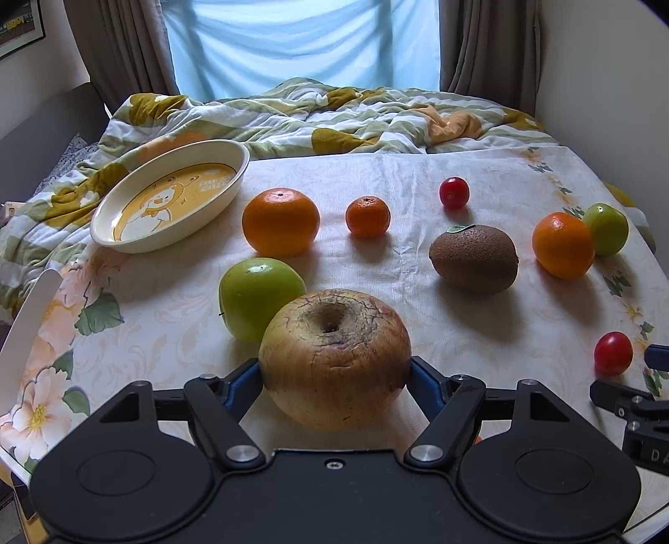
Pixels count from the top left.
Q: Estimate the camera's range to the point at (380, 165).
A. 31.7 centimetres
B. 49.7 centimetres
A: A. 31.7 centimetres
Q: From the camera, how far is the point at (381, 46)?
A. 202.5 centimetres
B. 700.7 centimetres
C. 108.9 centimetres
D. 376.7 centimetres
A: C. 108.9 centimetres
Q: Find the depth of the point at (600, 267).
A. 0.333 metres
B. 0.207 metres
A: B. 0.207 metres
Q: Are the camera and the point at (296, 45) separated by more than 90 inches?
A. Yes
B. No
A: B. No
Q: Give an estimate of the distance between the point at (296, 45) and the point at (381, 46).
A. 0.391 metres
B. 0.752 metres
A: A. 0.391 metres
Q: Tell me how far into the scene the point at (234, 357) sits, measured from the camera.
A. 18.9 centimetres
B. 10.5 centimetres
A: A. 18.9 centimetres
